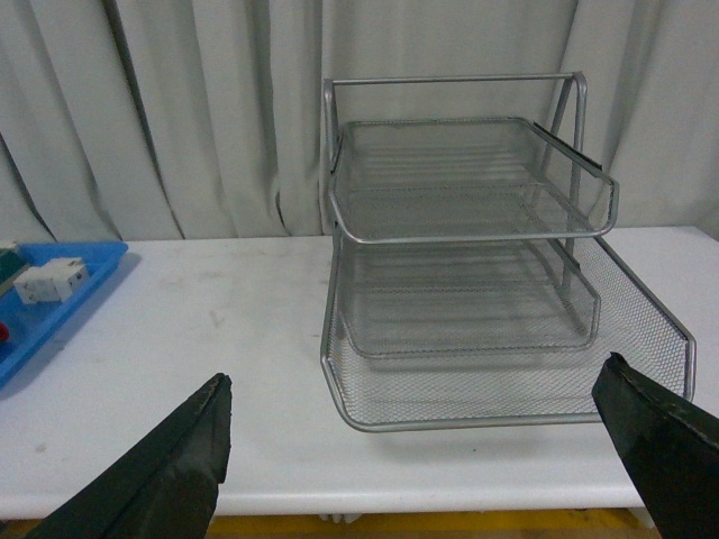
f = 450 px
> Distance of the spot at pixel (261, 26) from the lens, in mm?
566mm
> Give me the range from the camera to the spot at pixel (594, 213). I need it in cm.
42.1cm
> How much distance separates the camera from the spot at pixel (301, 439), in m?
0.409m
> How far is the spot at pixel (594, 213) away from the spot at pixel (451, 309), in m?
0.209m
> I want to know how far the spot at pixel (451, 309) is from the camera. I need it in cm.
56.9cm
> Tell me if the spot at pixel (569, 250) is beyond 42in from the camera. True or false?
False
